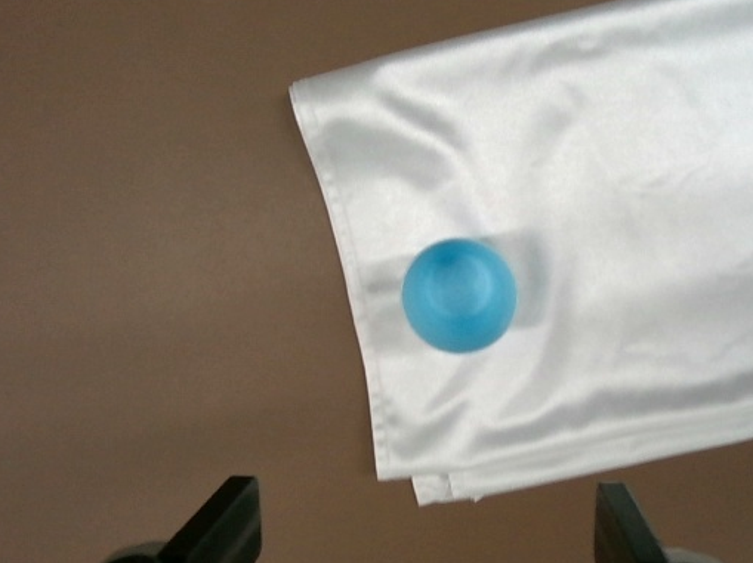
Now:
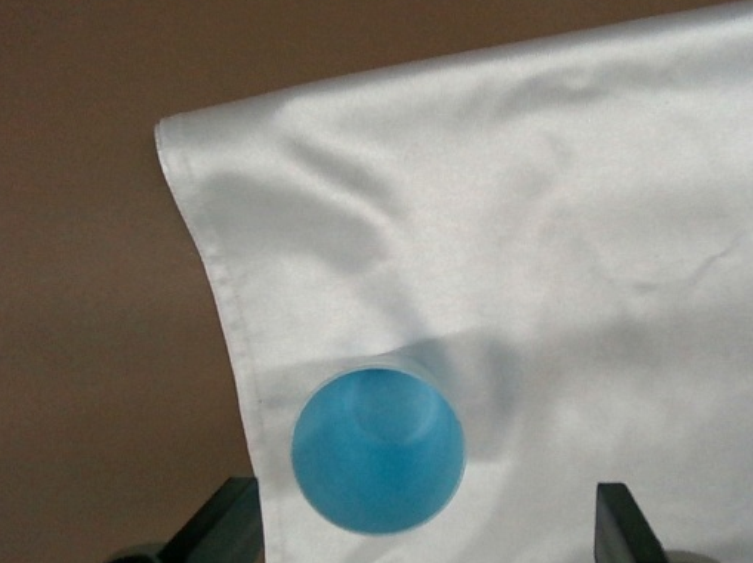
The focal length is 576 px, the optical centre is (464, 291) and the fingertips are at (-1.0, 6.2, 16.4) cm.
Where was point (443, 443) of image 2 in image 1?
[498, 312]
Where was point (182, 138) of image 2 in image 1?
[309, 94]
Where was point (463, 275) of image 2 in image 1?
[508, 190]
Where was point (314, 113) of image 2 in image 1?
[399, 74]
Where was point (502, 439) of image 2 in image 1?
[540, 310]
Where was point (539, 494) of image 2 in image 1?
[568, 351]
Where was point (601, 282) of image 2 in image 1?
[609, 192]
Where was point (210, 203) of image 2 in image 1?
[328, 141]
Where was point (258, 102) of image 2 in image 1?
[360, 67]
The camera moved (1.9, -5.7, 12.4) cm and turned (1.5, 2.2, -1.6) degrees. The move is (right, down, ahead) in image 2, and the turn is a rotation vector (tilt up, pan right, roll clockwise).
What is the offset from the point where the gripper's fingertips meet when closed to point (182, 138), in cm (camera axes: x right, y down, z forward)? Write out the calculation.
Same point in image 1: (309, 94)
Lens distortion: small
Without the rotation = (309, 94) rotated by (-1.5, -2.2, 1.6) degrees = (292, 104)
Shift in x = 292 − 182 = 110 px
Pixels from centre = 292 − 464 = -172 px
Depth = (focal length × move right − pixels from centre × move ahead) / shift = (576 × 1.9 − (-172) × 12.4) / 110 = (1094.4 − (-2132.8)) / 110 = 3227.2 / 110 = 29.3 cm
Right of the camera ≈ -14.5 cm
Down from the camera ≈ -7.9 cm
From the fingertips = (right, down, depth) − fingertips = (-14.5, -7.9, 29.3) − (-1.0, 6.2, 16.4) = (-13.5, -14.1, 12.9) cm
Would the fingertips close on that exact spot? no
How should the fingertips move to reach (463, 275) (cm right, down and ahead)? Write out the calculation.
Same point in image 1: (508, 190)
Lens distortion: small
Without the rotation = (508, 190) rotated by (-1.5, -2.2, 1.6) degrees = (488, 207)
Shift in y = 207 − 275 = -68 px
Pixels from centre = 207 − 291 = -84 px
Depth = (focal length × move down − pixels from centre × move ahead) / shift = (576 × (-5.7) − (-84) × 12.4) / (-68) = (-3283.2 − (-1041.6)) / (-68) = -2241.6 / (-68) = 33.0 cm
Right of the camera = (x − centre x) × depth / focal length = (463 − 464) × 33.0 / 576 = -0.1 cm
Down from the camera = (y − centre y) × depth / focal length = (275 − 291) × 33.0 / 576 = -0.9 cm
From the fingertips = (right, down, depth) − fingertips = (-0.1, -0.9, 33.0) − (-1.0, 6.2, 16.4) = (0.9, -7.1, 16.6) cm
Would the fingertips close on that exact spot? no
